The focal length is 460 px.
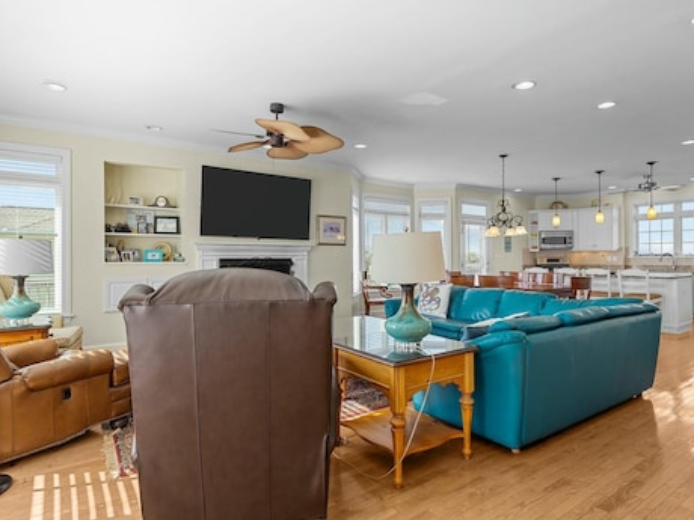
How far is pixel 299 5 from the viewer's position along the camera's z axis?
266 cm

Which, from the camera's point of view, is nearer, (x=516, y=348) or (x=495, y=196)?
(x=516, y=348)

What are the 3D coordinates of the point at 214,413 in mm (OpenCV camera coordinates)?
(-493, 577, 1763)

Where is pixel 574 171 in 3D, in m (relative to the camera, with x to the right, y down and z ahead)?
(3.82, -1.50, 7.63)

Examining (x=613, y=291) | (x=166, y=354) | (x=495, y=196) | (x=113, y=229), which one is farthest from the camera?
(x=495, y=196)

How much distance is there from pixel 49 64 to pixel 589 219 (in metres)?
10.1

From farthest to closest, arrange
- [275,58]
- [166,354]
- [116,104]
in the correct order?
[116,104]
[275,58]
[166,354]

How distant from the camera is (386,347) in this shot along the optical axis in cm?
272

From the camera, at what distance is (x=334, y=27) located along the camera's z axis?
2.92 metres

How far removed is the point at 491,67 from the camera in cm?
348

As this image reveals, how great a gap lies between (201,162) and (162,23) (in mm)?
3191

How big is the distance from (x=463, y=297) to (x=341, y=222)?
7.74 ft

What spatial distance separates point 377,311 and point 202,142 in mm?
3607

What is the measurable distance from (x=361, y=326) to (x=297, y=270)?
333 cm

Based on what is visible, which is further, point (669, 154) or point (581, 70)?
point (669, 154)

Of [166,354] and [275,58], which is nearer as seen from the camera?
[166,354]

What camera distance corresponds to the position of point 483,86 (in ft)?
12.8

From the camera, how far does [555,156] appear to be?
6512mm

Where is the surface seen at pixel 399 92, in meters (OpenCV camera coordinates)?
(0.46, -1.48, 4.05)

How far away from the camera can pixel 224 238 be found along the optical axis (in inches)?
242

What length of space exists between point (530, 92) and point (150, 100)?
348cm

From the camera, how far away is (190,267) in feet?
19.6

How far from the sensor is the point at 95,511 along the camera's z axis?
2233 millimetres
